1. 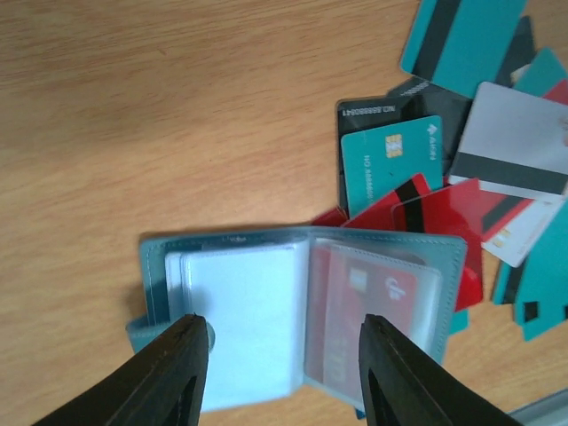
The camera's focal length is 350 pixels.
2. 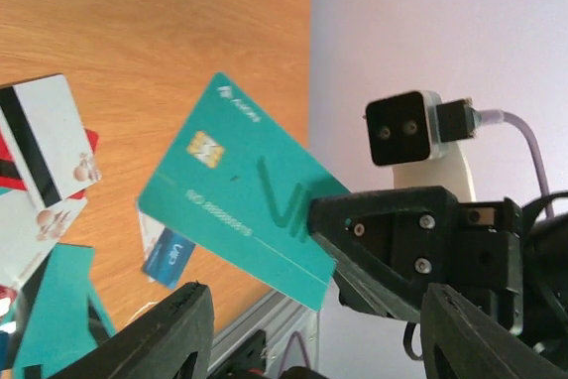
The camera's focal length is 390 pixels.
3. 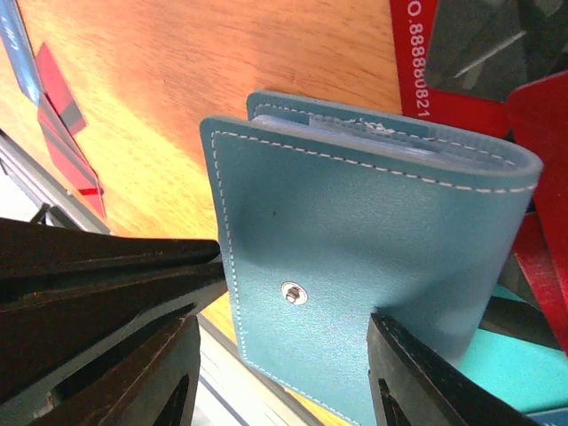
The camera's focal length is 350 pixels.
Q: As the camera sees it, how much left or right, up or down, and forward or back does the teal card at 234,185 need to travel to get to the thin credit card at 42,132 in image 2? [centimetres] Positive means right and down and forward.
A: (-16, -3, 14)
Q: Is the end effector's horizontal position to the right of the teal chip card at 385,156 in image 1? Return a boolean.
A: False
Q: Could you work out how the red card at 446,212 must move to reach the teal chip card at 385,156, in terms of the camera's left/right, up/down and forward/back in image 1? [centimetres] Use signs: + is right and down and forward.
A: (-4, -3, -2)
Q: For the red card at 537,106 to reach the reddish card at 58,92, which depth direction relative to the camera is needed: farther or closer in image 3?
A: farther
